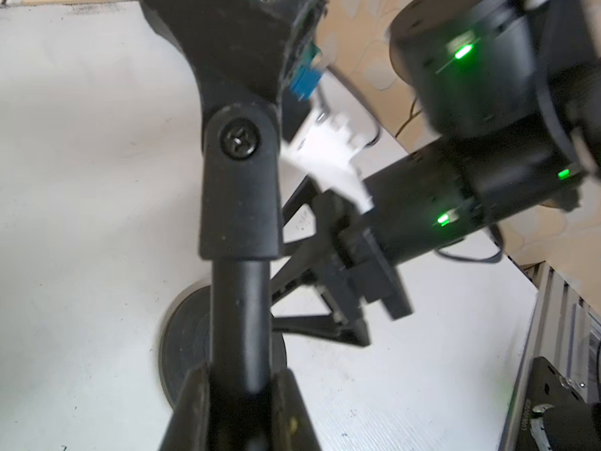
Q1. What's the camera depth reading for the point at (x=194, y=4)?
A1. roughly 78 millimeters

Q2. If I'm looking through this camera, how far away is the point at (x=260, y=26)?
A2. roughly 78 millimeters

Q3. The point at (x=282, y=7) — depth?
A3. roughly 80 millimeters

Q4. Guess how far the point at (x=39, y=439) is from the lens.
A4. roughly 205 millimeters

